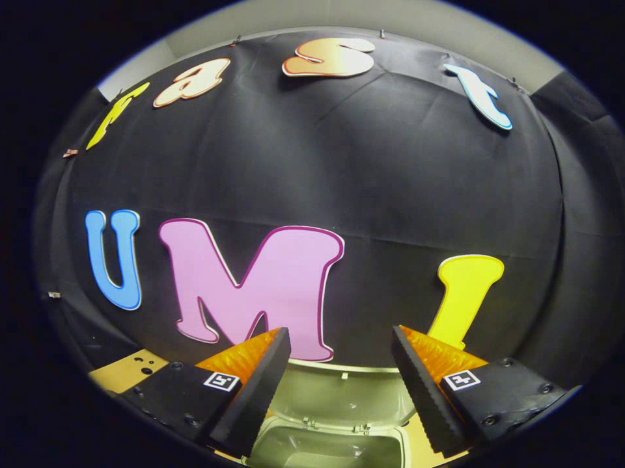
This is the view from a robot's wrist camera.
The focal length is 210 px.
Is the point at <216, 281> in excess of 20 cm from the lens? Yes
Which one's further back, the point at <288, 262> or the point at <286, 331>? The point at <288, 262>
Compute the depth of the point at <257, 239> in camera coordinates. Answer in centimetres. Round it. 31 cm
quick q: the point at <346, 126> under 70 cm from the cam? Yes
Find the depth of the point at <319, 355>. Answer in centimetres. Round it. 33 cm
